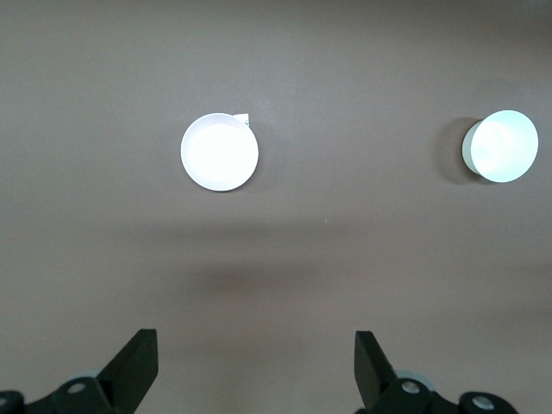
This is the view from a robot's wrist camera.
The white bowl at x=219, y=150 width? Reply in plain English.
In reality, the white bowl at x=219, y=150 is 12.1 cm wide.

